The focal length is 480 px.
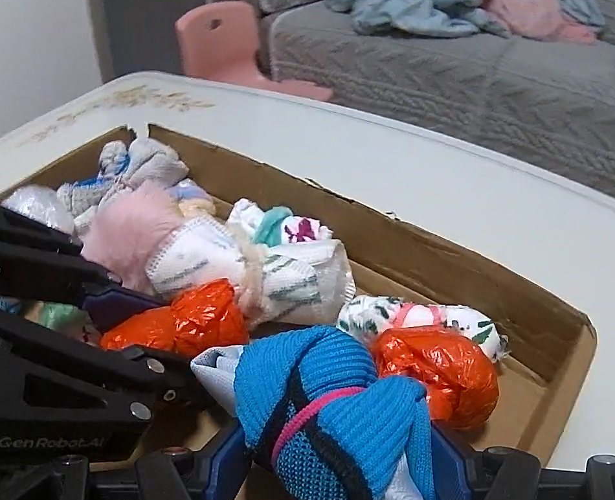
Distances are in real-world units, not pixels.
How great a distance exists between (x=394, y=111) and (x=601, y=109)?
0.48 m

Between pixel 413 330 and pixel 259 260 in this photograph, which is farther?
pixel 259 260

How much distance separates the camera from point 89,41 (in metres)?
1.31

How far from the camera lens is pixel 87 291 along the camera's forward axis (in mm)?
181

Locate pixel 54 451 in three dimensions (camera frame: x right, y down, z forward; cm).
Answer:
(-6.7, 4.9, 10.4)

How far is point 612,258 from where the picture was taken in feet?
0.92

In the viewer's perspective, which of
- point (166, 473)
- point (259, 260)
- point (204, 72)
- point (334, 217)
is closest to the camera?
point (166, 473)

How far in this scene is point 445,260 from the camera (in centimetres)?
21.2

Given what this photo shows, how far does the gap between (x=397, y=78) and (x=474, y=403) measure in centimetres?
103.2

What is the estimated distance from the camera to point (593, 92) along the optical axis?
2.769ft

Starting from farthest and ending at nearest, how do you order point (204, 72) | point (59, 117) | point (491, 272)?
point (204, 72) → point (59, 117) → point (491, 272)

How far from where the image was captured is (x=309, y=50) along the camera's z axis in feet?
3.81

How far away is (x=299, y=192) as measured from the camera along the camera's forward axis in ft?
0.84

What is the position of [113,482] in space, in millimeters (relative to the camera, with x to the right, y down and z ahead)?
(-40, 45, 83)

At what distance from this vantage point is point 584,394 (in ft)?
0.66

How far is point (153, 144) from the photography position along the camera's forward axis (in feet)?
1.00

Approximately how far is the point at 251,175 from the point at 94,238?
9.7 cm

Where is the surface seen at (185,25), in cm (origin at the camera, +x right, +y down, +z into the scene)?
(-28.2, -52.1, 99.9)

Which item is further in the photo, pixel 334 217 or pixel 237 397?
pixel 334 217

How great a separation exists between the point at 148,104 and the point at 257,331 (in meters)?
0.39

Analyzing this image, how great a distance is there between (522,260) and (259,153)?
0.23 metres

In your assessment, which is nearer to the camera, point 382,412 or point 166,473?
point 166,473

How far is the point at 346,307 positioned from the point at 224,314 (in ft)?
0.17
